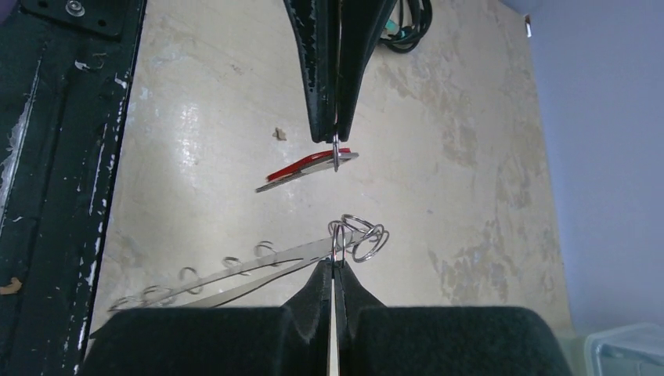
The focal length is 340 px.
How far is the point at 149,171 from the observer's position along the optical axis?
0.304 m

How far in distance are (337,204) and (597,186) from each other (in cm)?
52.1

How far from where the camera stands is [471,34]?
0.625 m

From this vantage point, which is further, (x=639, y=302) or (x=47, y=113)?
(x=639, y=302)

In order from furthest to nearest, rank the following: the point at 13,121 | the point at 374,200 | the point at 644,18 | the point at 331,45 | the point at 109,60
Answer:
the point at 644,18
the point at 374,200
the point at 109,60
the point at 13,121
the point at 331,45

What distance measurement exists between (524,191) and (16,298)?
674mm

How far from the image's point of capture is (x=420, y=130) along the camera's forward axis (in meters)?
0.497

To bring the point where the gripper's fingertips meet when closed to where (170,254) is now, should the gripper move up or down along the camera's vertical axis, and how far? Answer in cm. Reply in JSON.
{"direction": "down", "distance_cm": 2.8}

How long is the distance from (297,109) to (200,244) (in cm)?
18.6

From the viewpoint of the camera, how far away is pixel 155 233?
29.6cm

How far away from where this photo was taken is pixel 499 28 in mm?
684

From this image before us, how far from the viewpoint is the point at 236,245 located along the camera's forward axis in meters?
0.329

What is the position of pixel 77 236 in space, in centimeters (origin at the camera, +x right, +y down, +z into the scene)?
(-20.6, 3.4, 26.5)

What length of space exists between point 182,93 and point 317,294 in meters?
0.306

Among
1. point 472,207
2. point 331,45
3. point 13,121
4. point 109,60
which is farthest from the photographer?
point 472,207

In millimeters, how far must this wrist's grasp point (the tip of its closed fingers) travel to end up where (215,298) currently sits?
208

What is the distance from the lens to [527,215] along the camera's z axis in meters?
0.593

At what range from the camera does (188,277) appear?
11.88 inches

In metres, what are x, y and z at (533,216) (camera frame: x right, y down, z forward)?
(0.349, 0.043, 0.604)

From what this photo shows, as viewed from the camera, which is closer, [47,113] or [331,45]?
[331,45]

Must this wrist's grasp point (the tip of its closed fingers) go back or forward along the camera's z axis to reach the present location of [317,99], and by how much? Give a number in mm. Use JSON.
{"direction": "back", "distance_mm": 40}

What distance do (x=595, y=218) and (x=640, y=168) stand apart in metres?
0.107

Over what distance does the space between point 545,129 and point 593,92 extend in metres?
0.102

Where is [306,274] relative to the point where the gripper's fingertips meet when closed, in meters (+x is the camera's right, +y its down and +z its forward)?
(-0.032, 0.060, 0.212)

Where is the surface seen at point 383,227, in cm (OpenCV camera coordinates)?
(5.5, 4.3, 42.0)

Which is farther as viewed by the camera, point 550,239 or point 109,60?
point 550,239

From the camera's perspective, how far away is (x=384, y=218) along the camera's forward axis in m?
0.428
